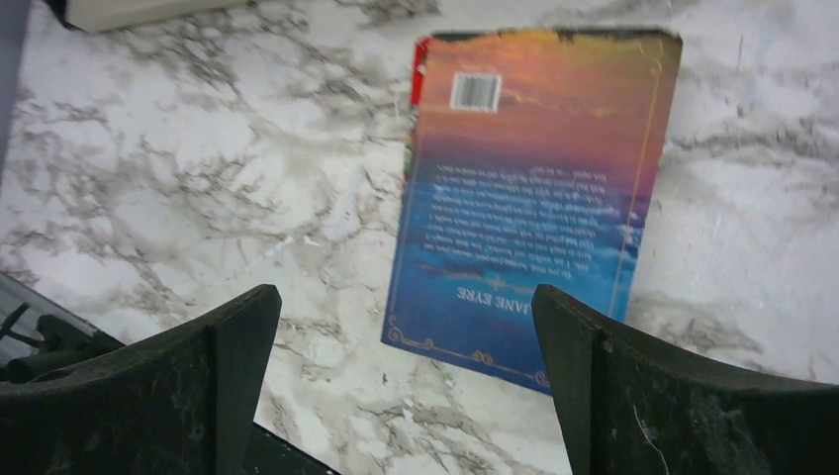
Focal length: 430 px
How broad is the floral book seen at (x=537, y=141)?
14.5 centimetres

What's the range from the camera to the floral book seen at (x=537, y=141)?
25.2 centimetres

